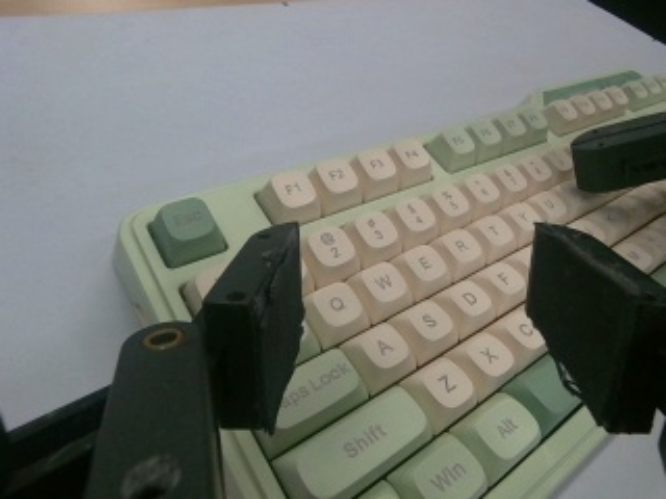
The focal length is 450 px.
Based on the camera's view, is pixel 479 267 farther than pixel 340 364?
Yes

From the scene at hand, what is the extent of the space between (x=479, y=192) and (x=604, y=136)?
2.60 inches

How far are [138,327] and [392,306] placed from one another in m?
0.088

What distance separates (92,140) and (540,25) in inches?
16.50

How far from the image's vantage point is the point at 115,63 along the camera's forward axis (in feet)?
0.873

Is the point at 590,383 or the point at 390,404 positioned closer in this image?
the point at 590,383

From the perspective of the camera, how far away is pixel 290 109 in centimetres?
26.5

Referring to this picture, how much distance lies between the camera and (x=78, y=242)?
18.1 centimetres

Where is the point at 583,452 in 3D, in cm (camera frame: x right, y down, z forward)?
(7.6, 6.2, 13.1)

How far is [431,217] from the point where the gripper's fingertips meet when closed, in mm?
64

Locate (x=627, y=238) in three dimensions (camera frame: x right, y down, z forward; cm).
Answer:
(13.4, -0.5, 19.4)

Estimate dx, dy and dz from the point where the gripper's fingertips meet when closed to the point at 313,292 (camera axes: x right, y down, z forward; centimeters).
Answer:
(-2.5, 1.1, 3.4)

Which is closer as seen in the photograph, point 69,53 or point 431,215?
point 431,215

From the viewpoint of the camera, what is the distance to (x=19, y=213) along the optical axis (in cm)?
18.6

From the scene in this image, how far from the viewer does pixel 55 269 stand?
0.172m

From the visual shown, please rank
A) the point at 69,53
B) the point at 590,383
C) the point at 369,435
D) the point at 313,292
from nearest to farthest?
1. the point at 590,383
2. the point at 369,435
3. the point at 313,292
4. the point at 69,53

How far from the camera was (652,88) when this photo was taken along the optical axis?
0.926 feet

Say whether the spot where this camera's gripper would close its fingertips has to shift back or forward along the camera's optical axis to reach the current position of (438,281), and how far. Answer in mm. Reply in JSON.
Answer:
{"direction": "forward", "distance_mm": 45}

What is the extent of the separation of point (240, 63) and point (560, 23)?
0.354m

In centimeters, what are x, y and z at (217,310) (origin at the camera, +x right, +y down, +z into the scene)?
(-1.7, 0.9, 7.1)

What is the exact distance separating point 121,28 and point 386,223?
0.239 metres

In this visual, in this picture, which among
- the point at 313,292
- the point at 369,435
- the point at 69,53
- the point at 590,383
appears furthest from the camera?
the point at 69,53

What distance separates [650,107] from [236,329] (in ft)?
1.073

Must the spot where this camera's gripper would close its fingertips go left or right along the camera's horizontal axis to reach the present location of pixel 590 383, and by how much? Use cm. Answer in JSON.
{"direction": "right", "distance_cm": 2.6}

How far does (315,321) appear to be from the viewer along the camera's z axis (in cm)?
13.6

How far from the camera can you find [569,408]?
0.134m

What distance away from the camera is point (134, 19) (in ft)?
0.997
